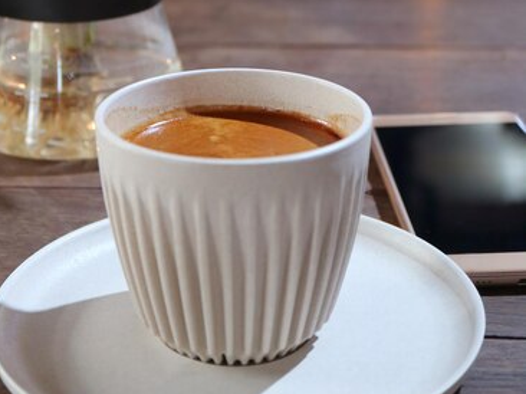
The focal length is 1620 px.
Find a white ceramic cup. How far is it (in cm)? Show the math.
Pixel: (234, 216)
Edge pixels: (232, 69), (237, 360)
Size in pixels = √((237 − 232)² + (360 − 69)²) = 291 px
Physical size ≈ 9.1 cm
Distance from the camera = focal length × physical size / size in pixels = 1620 × 9.1 / 291 = 50.7 cm
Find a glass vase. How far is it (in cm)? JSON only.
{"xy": [63, 55], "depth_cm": 72.1}
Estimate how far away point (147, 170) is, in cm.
49.3
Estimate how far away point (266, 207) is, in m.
0.491
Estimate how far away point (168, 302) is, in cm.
51.0
